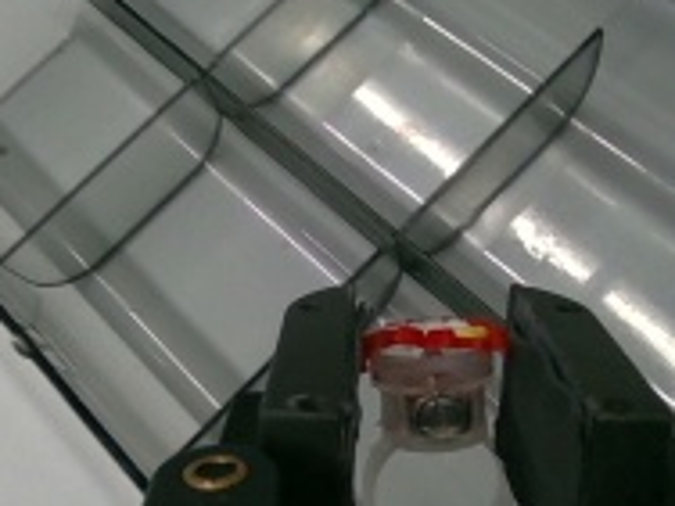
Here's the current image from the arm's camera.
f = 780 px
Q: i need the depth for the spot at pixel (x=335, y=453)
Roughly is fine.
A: around 3 inches
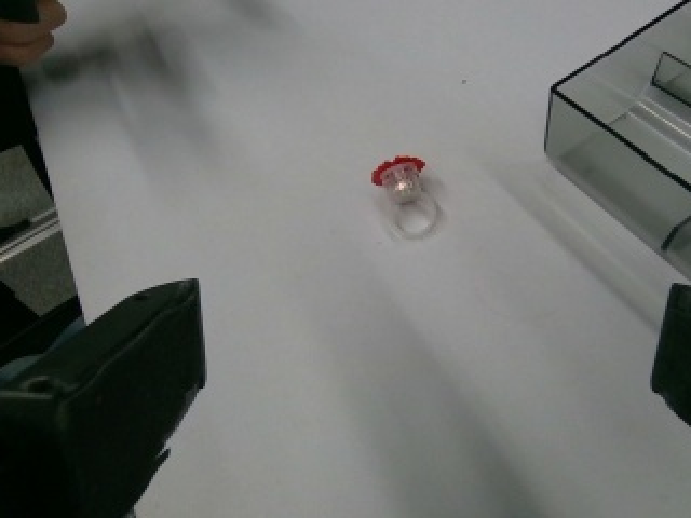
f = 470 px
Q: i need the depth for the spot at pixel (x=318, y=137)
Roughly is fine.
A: around 10 inches
